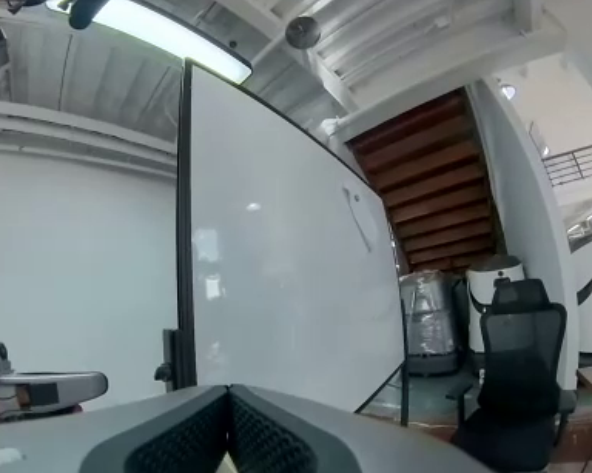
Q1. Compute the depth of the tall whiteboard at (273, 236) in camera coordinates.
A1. Approx. 49cm

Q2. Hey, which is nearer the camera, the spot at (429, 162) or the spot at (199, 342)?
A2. The spot at (199, 342)

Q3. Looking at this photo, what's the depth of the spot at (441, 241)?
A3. Approx. 286cm

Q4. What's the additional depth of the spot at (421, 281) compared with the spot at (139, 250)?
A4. Approx. 60cm

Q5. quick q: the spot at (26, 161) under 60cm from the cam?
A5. No

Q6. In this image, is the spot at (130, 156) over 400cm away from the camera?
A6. No

